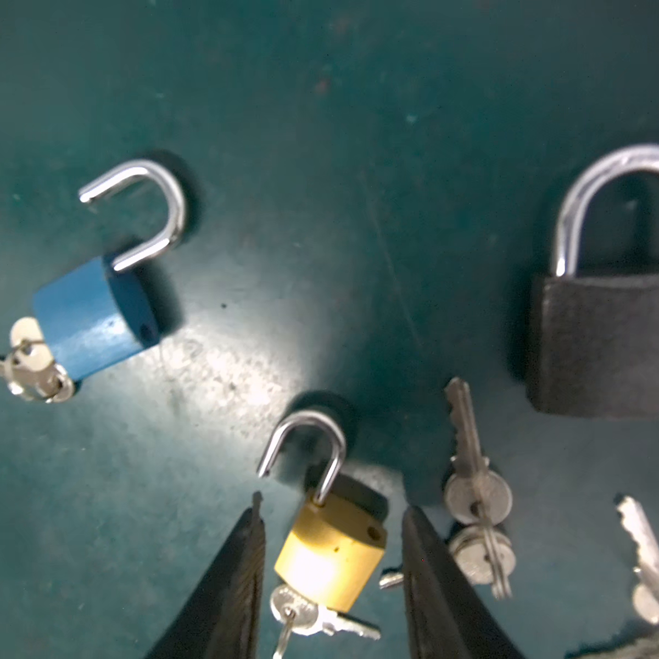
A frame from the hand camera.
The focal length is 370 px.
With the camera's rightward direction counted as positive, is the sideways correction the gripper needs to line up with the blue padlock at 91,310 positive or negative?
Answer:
Negative.
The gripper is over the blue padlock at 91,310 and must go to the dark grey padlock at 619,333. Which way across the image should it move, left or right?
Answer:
Right.
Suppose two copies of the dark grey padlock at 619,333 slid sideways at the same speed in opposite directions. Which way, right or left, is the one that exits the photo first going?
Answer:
Right.
